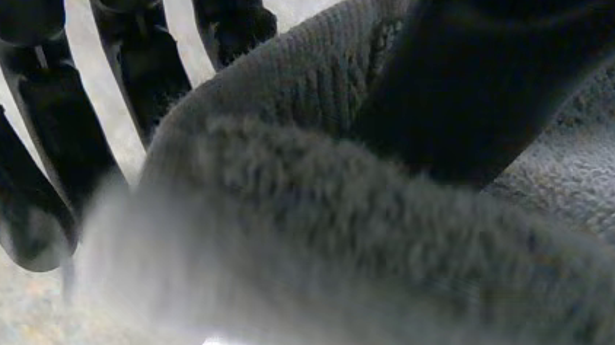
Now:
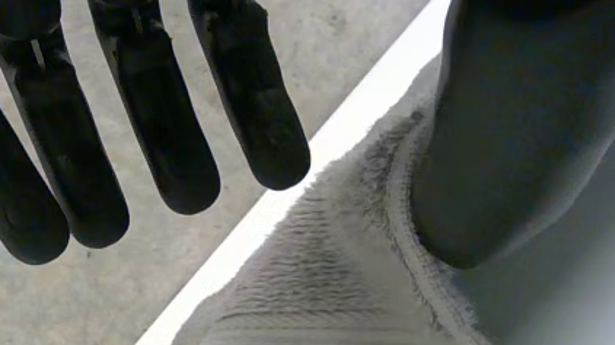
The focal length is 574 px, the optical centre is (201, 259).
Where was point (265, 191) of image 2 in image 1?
hidden
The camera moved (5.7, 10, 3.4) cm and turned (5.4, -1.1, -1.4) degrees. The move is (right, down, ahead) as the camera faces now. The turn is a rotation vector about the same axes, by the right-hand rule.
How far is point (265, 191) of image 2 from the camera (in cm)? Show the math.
Match in image 1: hidden, so can't triangulate
Depth ~ 66.4 cm
